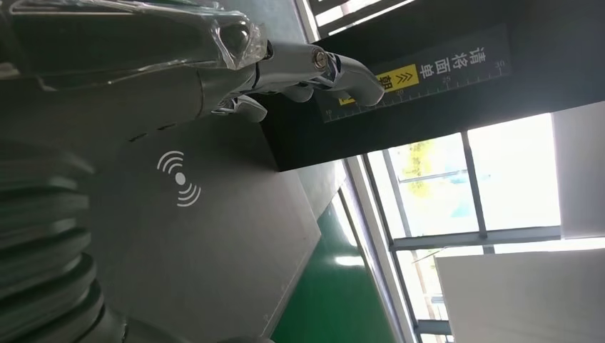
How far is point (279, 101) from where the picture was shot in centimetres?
32.2
